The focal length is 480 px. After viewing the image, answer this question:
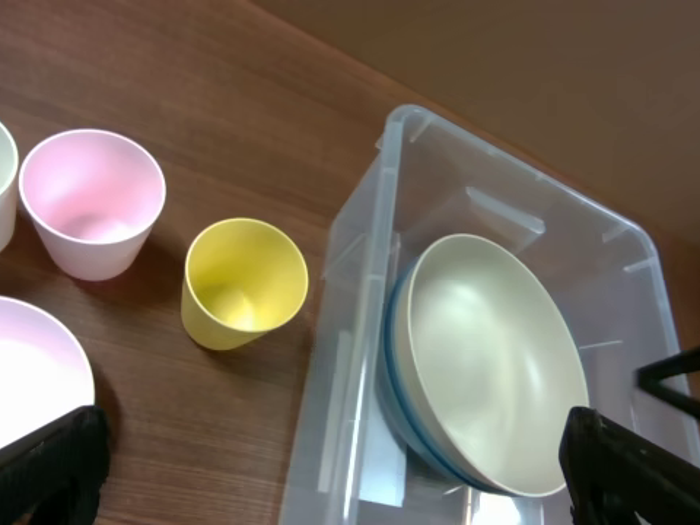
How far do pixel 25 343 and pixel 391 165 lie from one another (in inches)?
9.54

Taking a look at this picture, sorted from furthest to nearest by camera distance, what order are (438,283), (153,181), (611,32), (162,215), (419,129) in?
1. (611,32)
2. (438,283)
3. (162,215)
4. (419,129)
5. (153,181)

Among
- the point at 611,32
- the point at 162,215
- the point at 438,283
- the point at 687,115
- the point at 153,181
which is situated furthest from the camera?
the point at 687,115

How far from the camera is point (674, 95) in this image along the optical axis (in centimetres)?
54.4

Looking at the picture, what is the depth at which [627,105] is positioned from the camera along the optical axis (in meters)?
0.563

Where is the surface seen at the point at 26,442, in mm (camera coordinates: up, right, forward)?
(-29, -51, 73)

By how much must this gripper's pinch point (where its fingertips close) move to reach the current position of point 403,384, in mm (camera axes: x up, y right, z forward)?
(-46, 38, 216)

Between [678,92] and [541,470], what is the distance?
0.454m

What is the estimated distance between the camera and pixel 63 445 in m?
0.079

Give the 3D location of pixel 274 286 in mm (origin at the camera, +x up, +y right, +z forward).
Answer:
(-17, -53, 333)

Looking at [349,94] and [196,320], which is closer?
[196,320]

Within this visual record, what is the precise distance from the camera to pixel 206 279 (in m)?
0.344

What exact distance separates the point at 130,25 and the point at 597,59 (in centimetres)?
48.2

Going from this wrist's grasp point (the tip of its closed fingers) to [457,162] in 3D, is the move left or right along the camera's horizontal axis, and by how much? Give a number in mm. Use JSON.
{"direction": "right", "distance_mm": 86}

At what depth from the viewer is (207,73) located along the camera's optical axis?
450mm

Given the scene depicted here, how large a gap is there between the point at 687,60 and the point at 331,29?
1.262 ft

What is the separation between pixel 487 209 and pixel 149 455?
0.316 meters

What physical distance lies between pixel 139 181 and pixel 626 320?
42.3 cm

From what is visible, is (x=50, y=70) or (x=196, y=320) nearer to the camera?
(x=196, y=320)

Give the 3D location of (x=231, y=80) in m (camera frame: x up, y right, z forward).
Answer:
(0.178, -0.117, 0.460)

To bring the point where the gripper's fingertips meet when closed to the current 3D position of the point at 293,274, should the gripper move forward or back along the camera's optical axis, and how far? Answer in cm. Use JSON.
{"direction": "forward", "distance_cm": 21.9}

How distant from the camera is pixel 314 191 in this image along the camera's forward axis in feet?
1.471

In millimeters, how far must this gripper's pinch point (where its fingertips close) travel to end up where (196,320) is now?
220

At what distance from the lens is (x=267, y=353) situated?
36.0 centimetres

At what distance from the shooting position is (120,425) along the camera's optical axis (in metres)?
0.295

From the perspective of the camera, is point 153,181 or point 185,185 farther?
point 185,185

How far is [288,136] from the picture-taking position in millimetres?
463
